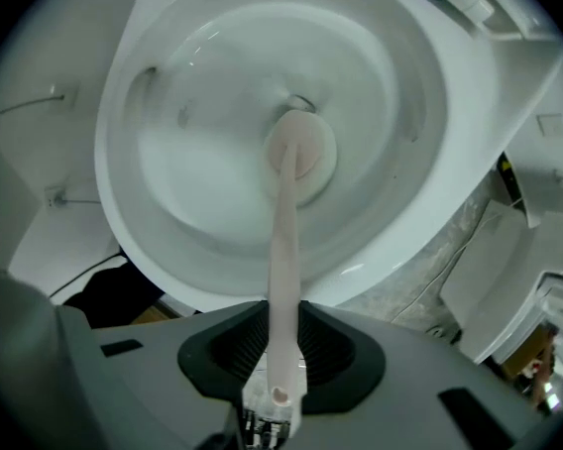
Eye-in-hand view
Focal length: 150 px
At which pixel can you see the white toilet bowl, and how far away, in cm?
(218,187), 21.0 centimeters
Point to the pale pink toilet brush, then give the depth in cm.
(285,227), 12.2 centimeters
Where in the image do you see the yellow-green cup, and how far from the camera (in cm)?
No yellow-green cup visible
